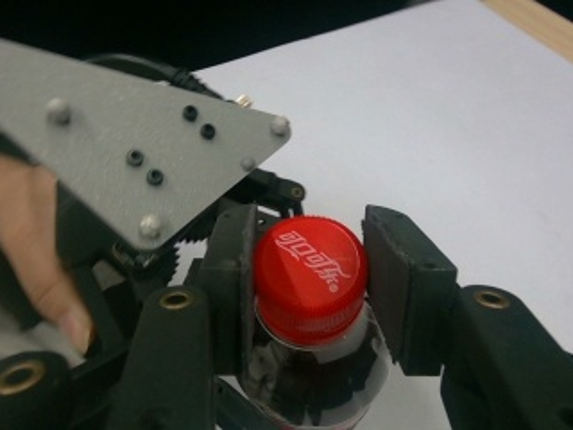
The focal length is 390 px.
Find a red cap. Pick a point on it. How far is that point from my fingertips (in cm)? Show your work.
Where the fingertips would meet: at (305, 237), depth ≈ 11.2 cm
Red cap: at (308, 276), depth ≈ 8.9 cm
Forward = object depth - fingertip depth = 8.9 - 11.2 = -2.3 cm
Right of the fingertips ≈ -0.1 cm
Down from the fingertips ≈ 0.8 cm
Distance = √(forward² + right² + down²) = √((-2.3)² + (-0.1)² + 0.8²) = 2.4 cm
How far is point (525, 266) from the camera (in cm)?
30.3
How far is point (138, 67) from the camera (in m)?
0.14
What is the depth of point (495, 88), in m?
0.42
